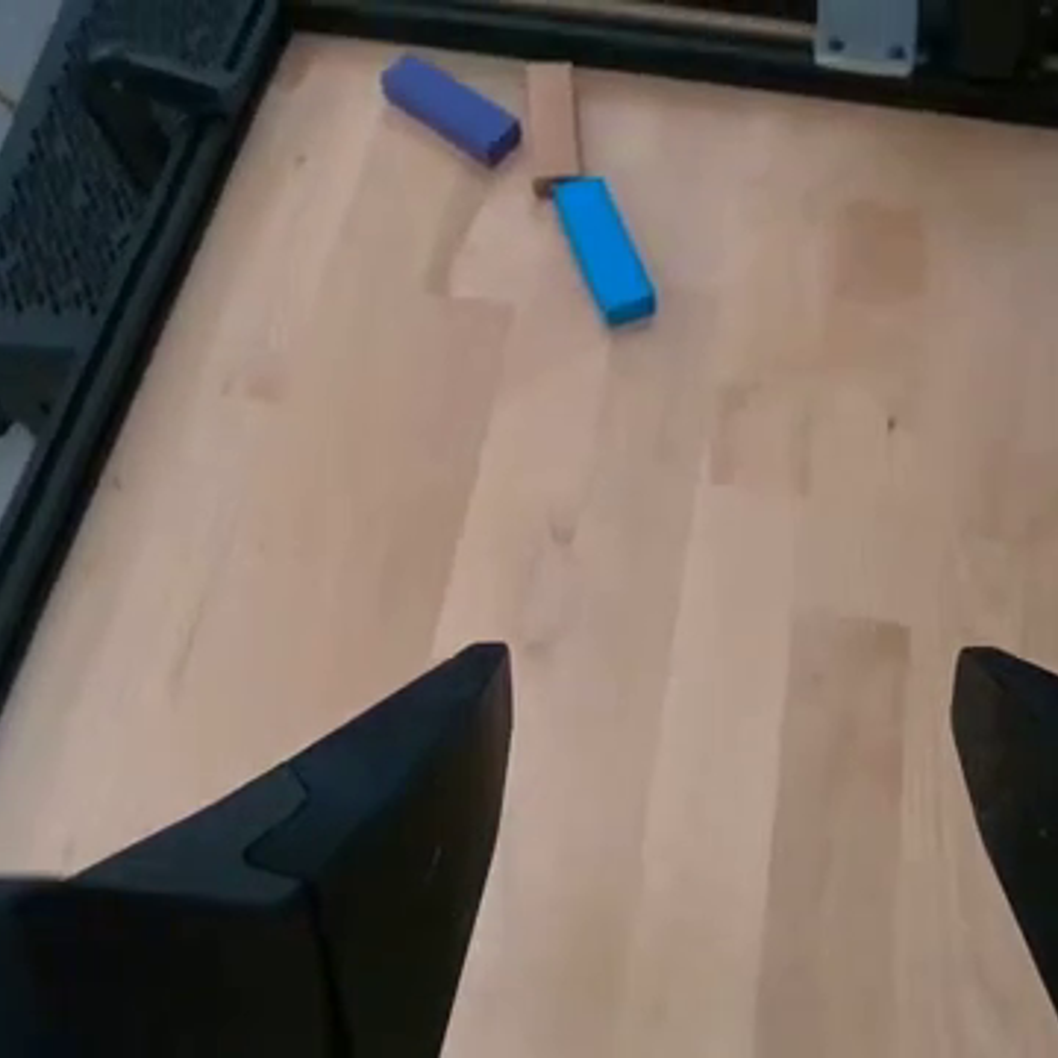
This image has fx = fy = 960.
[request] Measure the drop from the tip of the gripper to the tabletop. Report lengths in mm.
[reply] Approximately 262 mm
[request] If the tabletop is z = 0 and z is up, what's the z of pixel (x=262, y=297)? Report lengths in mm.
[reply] Approximately 0 mm
